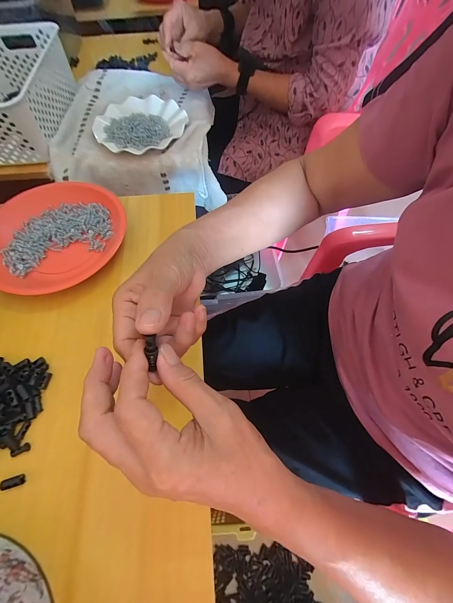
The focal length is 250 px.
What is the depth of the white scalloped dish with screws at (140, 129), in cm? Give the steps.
Opposite edges: (92, 129), (188, 121)
Physical size ≈ 20.0 cm
Apparent size = sqrt((188 - 92)^2 + (129 - 121)^2) = 96 px
Distance from the camera = focal length * physical size / apparent size = 250 * 20.0 / 96 = 52.1 cm
